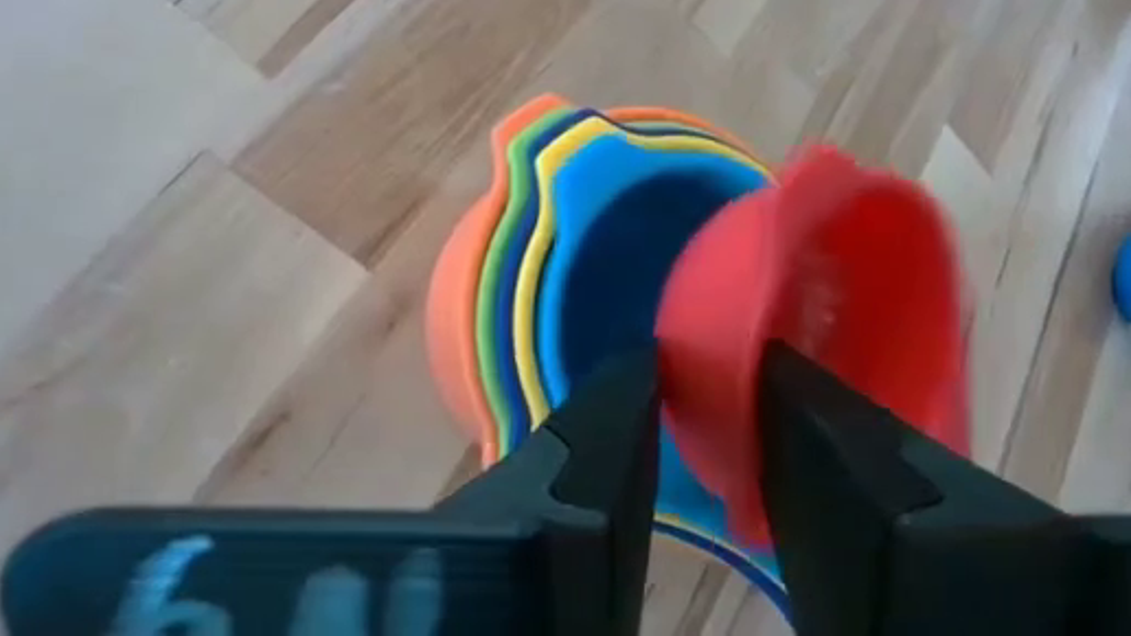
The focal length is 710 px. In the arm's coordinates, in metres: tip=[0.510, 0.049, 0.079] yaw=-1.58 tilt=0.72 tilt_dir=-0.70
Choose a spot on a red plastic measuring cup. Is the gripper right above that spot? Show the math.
Red plastic measuring cup: pixel (834, 321)
Going straight down, the gripper lands at: (524, 376)
Gap right in the image ~ 0.027 m
Gap up in the image ~ 0.008 m
Image right, in the arm's axes = (cos(yaw), sin(yaw)) = (cos(-1.58), sin(-1.58)) = (-0.009, -1.000)
Image up, in the arm's axes = (-sin(yaw), cos(yaw)) = (1.000, -0.009)
Move = gap right * image right + gap up * image up = 0.027 * (-0.009, -1.000) + 0.008 * (1.000, -0.009) = (0.008, -0.027) m
Target = tip + move = (0.510, 0.049) + (0.008, -0.027) = (0.518, 0.022) m
Distance to move = sqrt(0.008**2 + (-0.027)**2) = 0.028 m
Lined up (within 0.02 m)? 0.028 >= 0.02, so no
